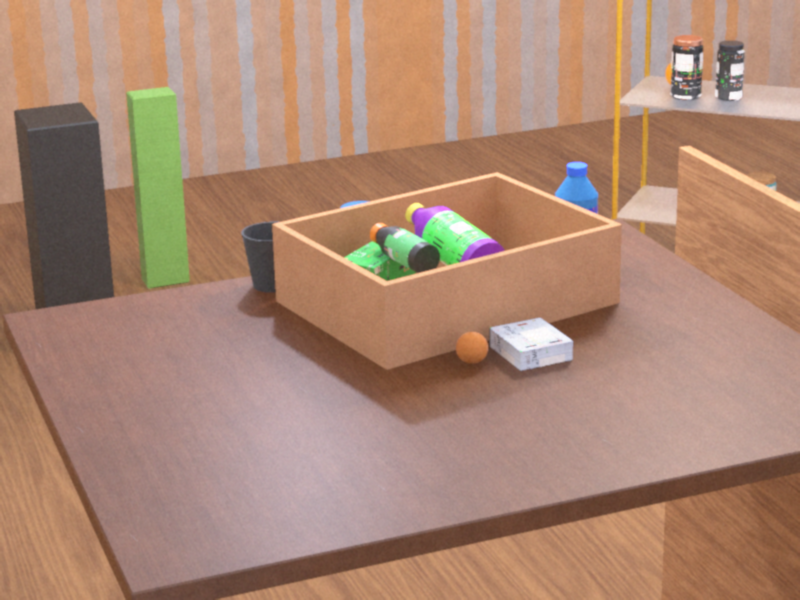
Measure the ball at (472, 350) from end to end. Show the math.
Physical span ≈ 4.1 cm
Opposite edges: (472, 332), (472, 363)
Span in the image = 363 - 332 = 31 px
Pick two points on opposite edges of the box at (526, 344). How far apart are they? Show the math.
Physical span ≈ 9.6 cm
Opposite edges: (496, 351), (566, 337)
Span in the image = √((566 - 496)² + (351 - 337)²) = 71 px
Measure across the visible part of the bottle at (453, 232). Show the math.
Physical span ≈ 5.9 cm
Opposite edges: (440, 252), (463, 219)
Span in the image = √((463 - 440)² + (252 - 219)²) = 40 px
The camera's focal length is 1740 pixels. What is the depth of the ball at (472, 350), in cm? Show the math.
Depth = focal length · physical span / span in the image = 1740 · 4.1 / 31 = 230.1 cm
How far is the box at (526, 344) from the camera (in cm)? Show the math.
Depth = focal length · physical span / span in the image = 1740 · 9.6 / 71 = 235.3 cm
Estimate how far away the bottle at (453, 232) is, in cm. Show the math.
Depth = focal length · physical span / span in the image = 1740 · 5.9 / 40 = 256.6 cm
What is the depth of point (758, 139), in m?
6.20
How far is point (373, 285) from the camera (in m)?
2.30
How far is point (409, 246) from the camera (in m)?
2.42
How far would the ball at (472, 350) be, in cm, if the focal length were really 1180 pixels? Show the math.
Depth = focal length · physical span / span in the image = 1180 · 4.1 / 31 = 156.1 cm
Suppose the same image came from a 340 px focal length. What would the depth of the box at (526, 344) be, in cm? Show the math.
Depth = focal length · physical span / span in the image = 340 · 9.6 / 71 = 46.0 cm
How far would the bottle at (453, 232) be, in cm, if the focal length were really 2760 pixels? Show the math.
Depth = focal length · physical span / span in the image = 2760 · 5.9 / 40 = 407.1 cm
